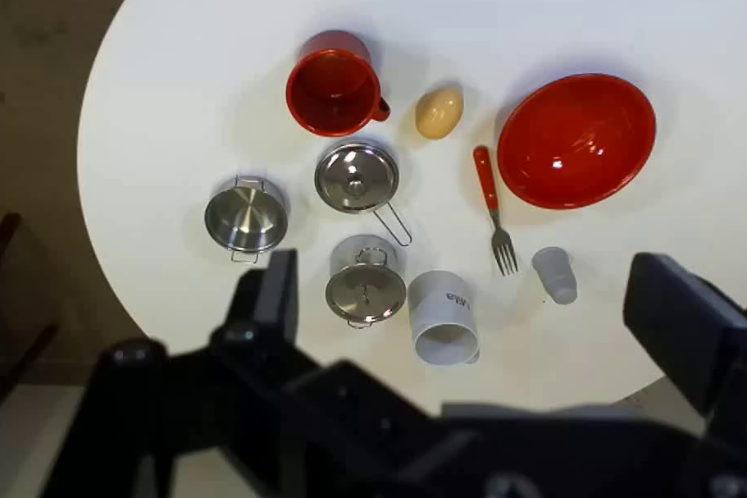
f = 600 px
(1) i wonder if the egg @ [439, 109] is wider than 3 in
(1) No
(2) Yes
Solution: (1)
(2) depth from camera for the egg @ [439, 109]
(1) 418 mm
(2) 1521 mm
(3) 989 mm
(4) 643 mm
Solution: (4)
